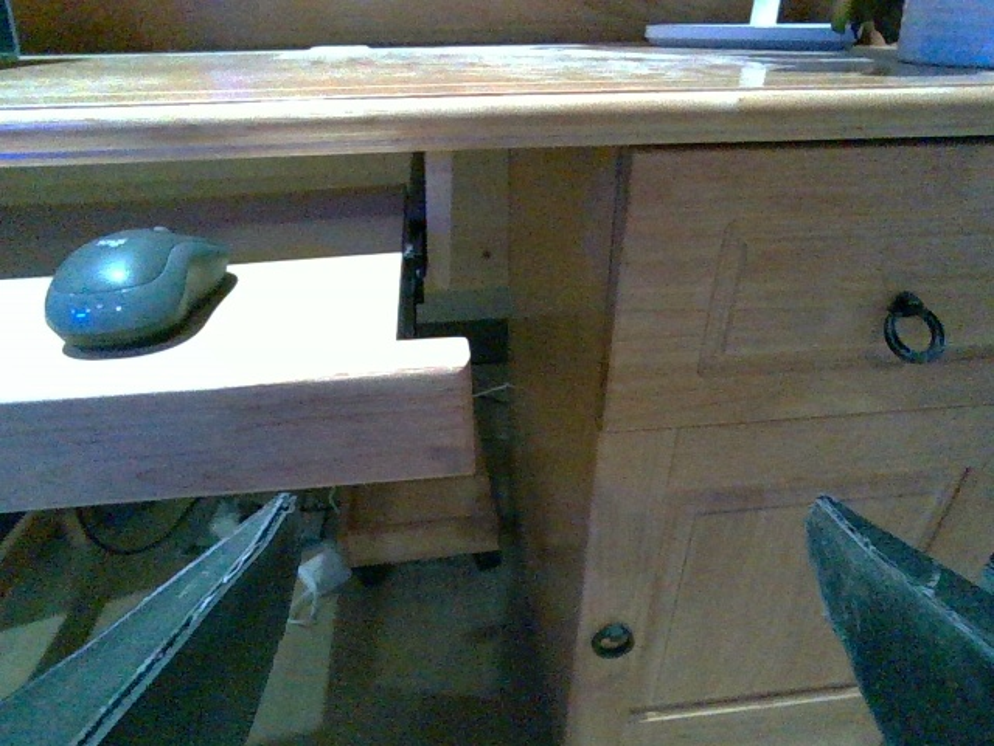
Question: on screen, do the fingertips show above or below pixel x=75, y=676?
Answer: Above.

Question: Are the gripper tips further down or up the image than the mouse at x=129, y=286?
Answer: Down.

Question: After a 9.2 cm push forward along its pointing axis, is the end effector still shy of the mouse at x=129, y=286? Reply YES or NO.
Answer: YES.

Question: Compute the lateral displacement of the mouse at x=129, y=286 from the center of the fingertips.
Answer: Left 15.1 cm.

